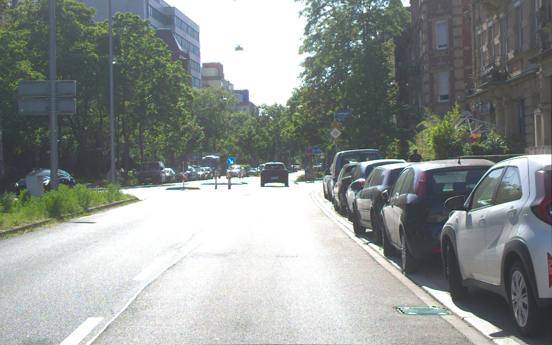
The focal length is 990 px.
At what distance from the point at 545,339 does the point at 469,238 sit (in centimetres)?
218

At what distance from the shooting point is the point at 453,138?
38.7 metres

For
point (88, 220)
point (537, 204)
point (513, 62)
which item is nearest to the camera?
point (537, 204)

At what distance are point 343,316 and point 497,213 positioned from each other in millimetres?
1841

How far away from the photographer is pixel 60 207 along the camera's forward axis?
25014mm

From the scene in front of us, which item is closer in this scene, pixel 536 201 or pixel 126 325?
pixel 536 201

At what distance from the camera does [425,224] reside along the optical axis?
12650 mm

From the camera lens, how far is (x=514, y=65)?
140ft

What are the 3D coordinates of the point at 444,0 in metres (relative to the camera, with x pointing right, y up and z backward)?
(11.75, 11.58, -67.98)

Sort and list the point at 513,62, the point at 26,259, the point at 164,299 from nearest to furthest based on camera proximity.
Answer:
1. the point at 164,299
2. the point at 26,259
3. the point at 513,62

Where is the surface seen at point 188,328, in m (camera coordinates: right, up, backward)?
(-0.79, -1.46, -9.08)

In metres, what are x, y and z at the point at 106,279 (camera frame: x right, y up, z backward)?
(-2.21, -1.44, -13.00)

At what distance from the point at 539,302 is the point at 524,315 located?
470 millimetres

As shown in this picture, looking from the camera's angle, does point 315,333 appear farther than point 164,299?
No

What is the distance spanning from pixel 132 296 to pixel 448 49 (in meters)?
59.1

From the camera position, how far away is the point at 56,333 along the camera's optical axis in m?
8.64

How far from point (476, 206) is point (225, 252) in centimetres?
719

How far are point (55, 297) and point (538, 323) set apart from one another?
5583 mm

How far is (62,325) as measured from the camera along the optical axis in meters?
9.14

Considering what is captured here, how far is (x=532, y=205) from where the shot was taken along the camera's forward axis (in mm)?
8352

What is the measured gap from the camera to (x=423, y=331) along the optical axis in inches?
360

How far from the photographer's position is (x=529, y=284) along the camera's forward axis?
27.1 ft

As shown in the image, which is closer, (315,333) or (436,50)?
(315,333)
